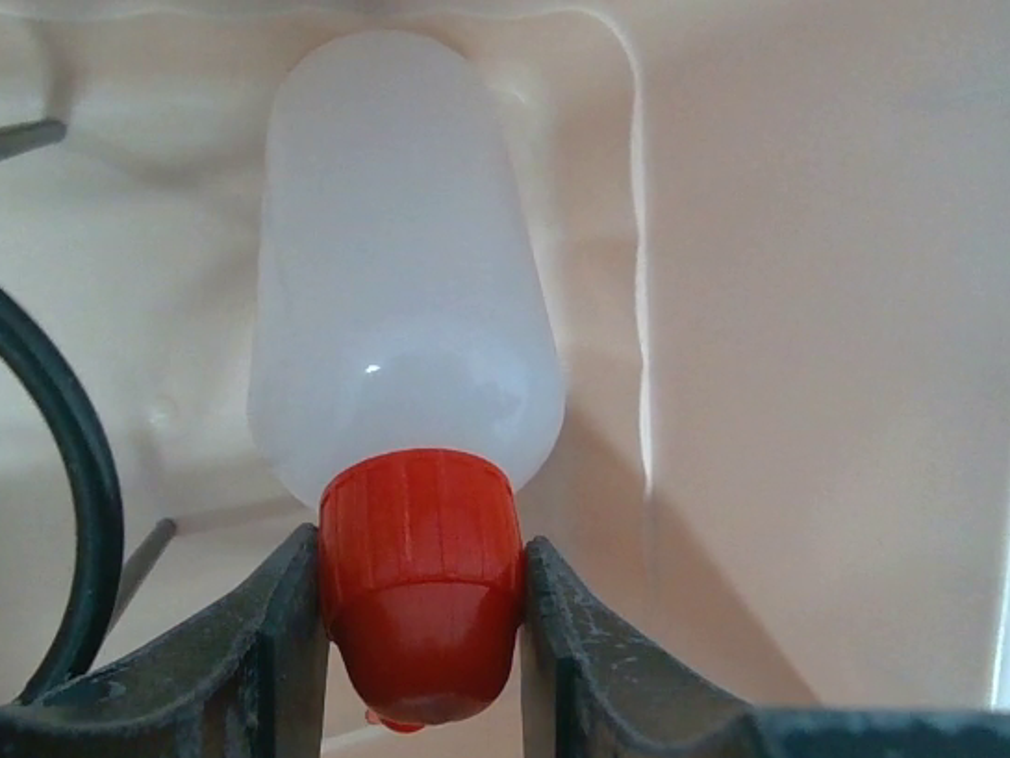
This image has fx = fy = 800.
The real width of the bottle is roughly 5.1 cm.
Judging by eye, the bottle is 11.9 cm from the camera.
